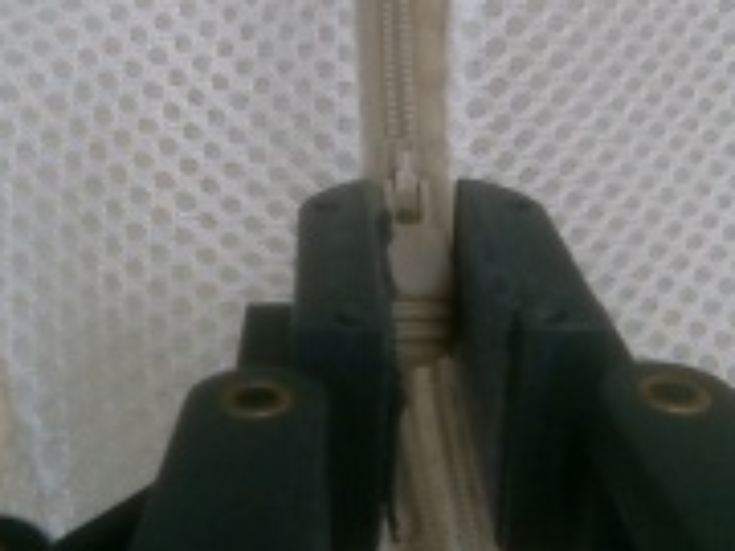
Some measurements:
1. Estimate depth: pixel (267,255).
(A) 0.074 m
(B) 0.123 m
(B) 0.123 m
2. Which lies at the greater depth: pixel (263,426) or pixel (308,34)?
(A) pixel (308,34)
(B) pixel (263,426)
(A) pixel (308,34)
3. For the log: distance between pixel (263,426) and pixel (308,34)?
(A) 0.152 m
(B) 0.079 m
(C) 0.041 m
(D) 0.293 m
(B) 0.079 m
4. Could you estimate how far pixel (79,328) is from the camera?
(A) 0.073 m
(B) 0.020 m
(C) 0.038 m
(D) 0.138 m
(D) 0.138 m
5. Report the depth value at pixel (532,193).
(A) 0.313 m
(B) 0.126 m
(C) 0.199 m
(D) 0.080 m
(B) 0.126 m
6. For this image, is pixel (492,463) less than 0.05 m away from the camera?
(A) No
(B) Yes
(A) No
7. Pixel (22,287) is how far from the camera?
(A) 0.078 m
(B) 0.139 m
(B) 0.139 m
